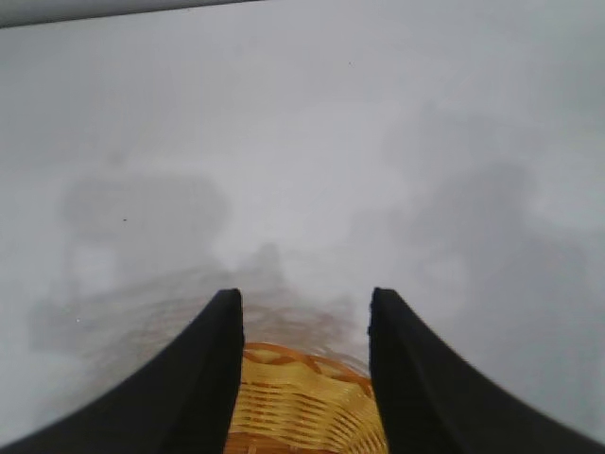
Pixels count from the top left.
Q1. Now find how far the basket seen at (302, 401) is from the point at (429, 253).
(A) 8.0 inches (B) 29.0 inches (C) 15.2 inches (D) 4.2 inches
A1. (D)

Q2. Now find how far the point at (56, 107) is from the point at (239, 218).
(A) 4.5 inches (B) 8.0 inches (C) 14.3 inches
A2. (A)

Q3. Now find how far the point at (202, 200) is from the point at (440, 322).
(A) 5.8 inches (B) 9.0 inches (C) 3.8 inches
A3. (A)

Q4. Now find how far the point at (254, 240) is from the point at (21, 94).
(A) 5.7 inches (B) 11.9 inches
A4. (A)

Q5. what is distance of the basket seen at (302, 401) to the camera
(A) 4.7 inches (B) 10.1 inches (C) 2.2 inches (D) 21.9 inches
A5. (B)

